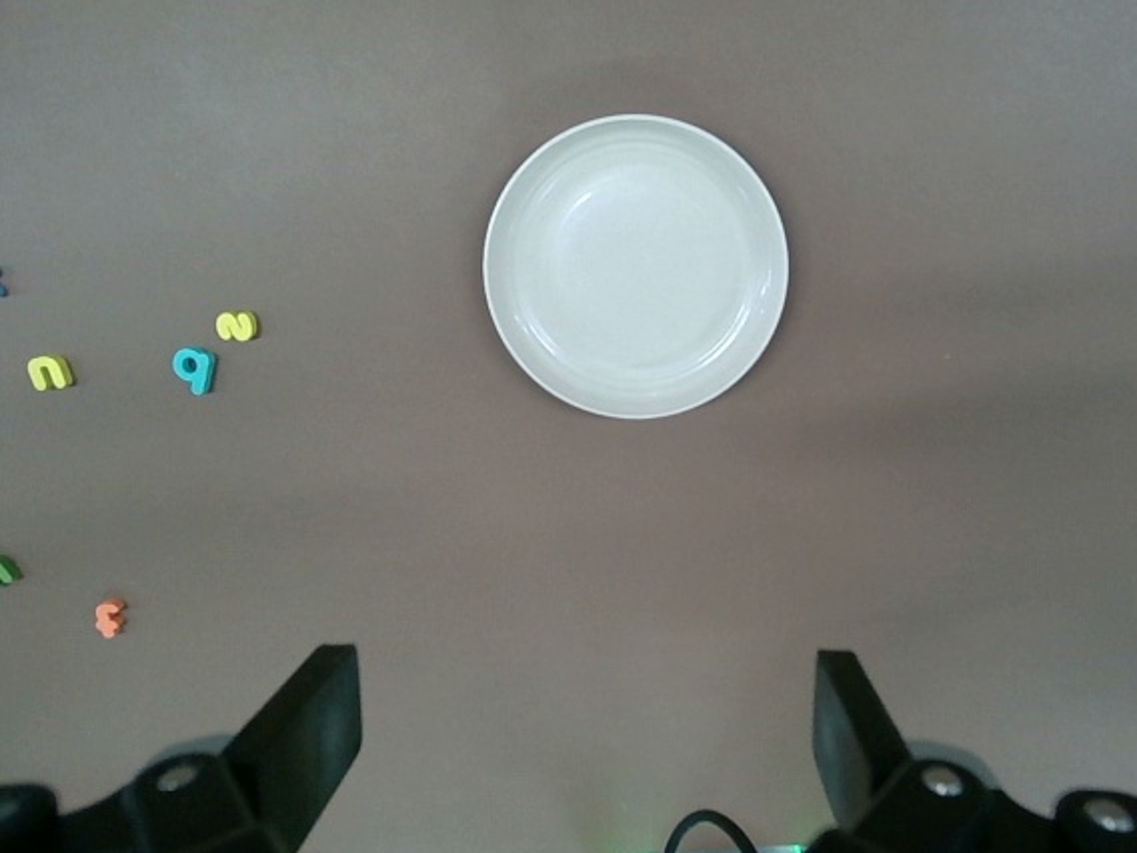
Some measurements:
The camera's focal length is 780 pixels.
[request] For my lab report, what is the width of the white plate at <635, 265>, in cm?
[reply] I'd say 19.8 centimeters.
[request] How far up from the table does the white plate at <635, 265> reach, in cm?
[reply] It's 1.8 centimeters tall.
